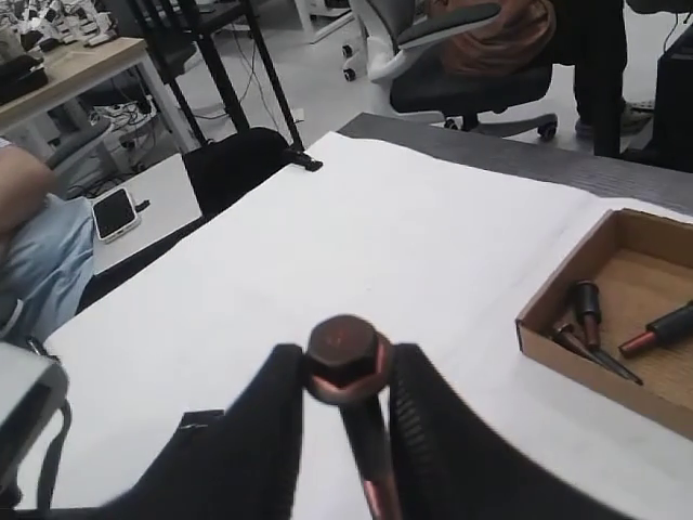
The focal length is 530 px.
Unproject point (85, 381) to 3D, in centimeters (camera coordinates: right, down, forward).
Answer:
(-27.0, 14.8, 54.6)

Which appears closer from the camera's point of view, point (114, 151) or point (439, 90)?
point (439, 90)

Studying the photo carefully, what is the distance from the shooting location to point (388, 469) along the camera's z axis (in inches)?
5.27

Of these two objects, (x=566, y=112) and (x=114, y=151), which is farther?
(x=114, y=151)

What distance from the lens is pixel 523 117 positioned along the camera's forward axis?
199.4 centimetres

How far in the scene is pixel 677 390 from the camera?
0.37 metres

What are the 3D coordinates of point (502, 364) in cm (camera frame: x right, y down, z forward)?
(12.3, 10.3, 42.7)

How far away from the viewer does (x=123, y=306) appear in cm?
62.4

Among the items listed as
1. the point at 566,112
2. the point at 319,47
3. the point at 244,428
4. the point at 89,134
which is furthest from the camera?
the point at 319,47

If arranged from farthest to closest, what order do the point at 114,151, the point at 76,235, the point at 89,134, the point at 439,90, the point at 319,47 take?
1. the point at 319,47
2. the point at 114,151
3. the point at 439,90
4. the point at 89,134
5. the point at 76,235

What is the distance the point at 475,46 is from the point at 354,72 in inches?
59.25

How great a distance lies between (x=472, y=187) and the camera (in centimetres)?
61.5

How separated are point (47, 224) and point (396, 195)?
737 millimetres

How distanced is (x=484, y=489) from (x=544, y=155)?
0.61 m

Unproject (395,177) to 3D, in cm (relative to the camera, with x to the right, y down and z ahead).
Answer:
(5.9, -7.6, 67.7)

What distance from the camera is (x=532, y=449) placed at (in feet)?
1.21

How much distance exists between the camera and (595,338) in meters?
0.40

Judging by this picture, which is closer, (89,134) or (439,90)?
(89,134)

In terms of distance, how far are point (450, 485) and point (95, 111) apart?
3.22m

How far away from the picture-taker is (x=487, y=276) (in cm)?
50.4

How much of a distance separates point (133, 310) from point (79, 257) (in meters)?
0.48

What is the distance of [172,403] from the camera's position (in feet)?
1.61

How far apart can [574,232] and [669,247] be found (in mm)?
85
